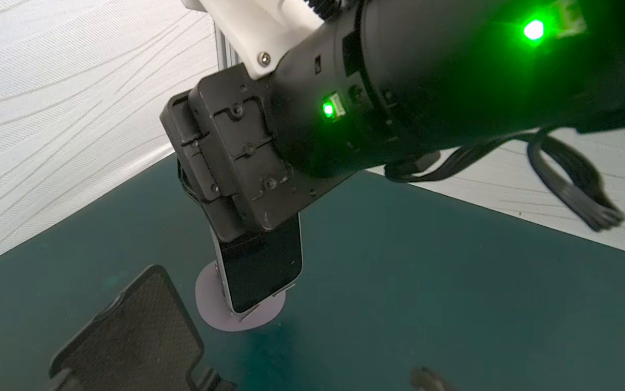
What distance separates the spot at (3, 257) from the camera?
[A] 835 millimetres
[B] 519 millimetres
[C] 323 millimetres
[C] 323 millimetres
The spot at (251, 140): less than 300 millimetres from camera?
[A] No
[B] Yes
[B] Yes
Report the depth value at the spot at (148, 134).
[A] 1497 millimetres
[B] 849 millimetres
[C] 482 millimetres
[C] 482 millimetres
For this image, determine the depth of the spot at (282, 307).
[A] 98 millimetres
[B] 174 millimetres
[C] 550 millimetres
[D] 309 millimetres
[D] 309 millimetres
What's the additional depth of the spot at (109, 308) compared with the spot at (328, 51)?
[A] 18 millimetres
[B] 60 millimetres
[C] 33 millimetres
[C] 33 millimetres
What depth would a depth sensor at the camera report for the spot at (321, 117)?
[A] 123 millimetres
[B] 61 millimetres
[A] 123 millimetres
